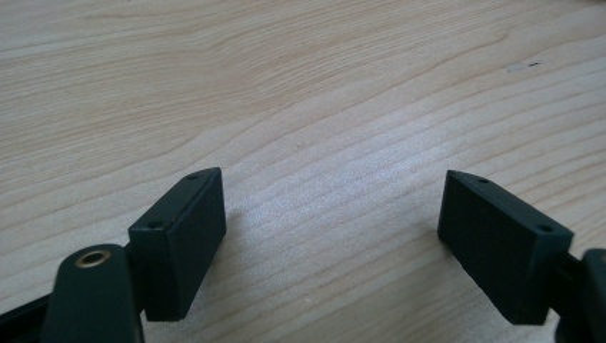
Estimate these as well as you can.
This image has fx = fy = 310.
pixel (505, 96) distance to camera ... 0.135 meters
range to pixel (200, 176) ... 0.087 meters
pixel (175, 55) camera range ... 0.145 meters
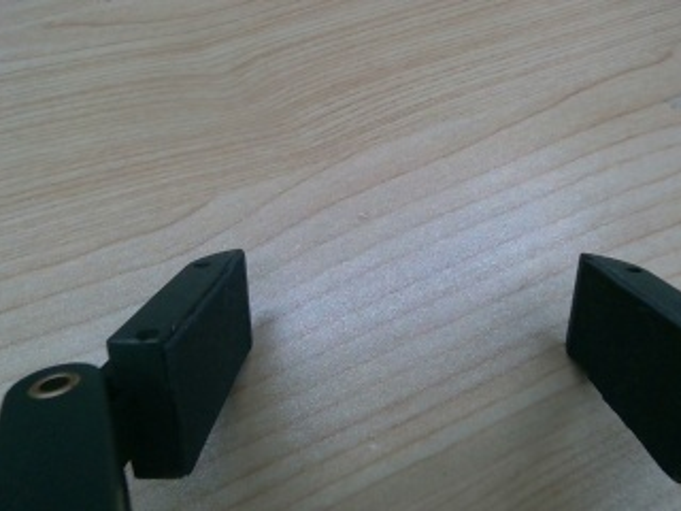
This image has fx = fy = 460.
pixel (435, 145) distance to camera ... 0.132 meters
range to pixel (109, 333) ... 0.109 meters
pixel (530, 358) camera range ... 0.102 meters
